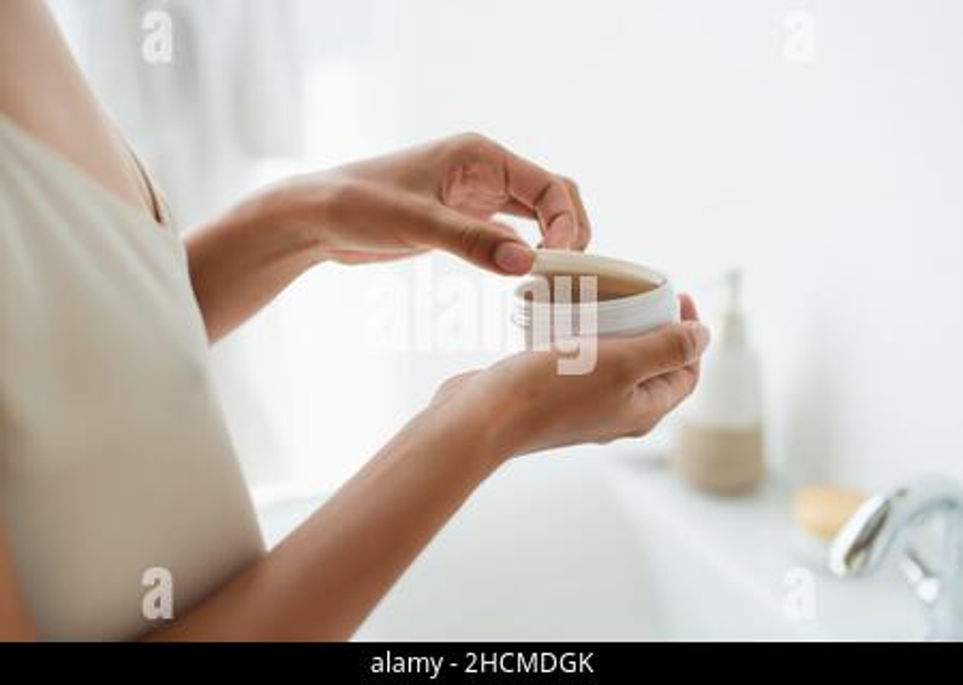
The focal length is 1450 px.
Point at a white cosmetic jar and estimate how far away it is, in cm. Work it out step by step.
Pixel: (613, 302)
Opposite edges: (514, 300), (677, 298)
Apparent size = √((677 - 514)² + (300 - 298)²) = 163 px
True size ≈ 8.4 cm
Distance from the camera = focal length · true size / apparent size = 1450 · 8.4 / 163 = 74.7 cm
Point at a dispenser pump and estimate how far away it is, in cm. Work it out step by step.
Pixel: (724, 407)
Opposite edges: (715, 491), (739, 270)
Apparent size = √((739 - 715)² + (491 - 270)²) = 222 px
True size ≈ 17.7 cm
Distance from the camera = focal length · true size / apparent size = 1450 · 17.7 / 222 = 115.6 cm
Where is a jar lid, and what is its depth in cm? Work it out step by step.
Pixel: (593, 268)
Opposite edges: (536, 260), (664, 277)
Apparent size = √((664 - 536)² + (277 - 260)²) = 129 px
True size ≈ 6.6 cm
Distance from the camera = focal length · true size / apparent size = 1450 · 6.6 / 129 = 74.2 cm
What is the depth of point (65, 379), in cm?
65.7
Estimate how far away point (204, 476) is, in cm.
69.5
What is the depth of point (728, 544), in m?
1.10
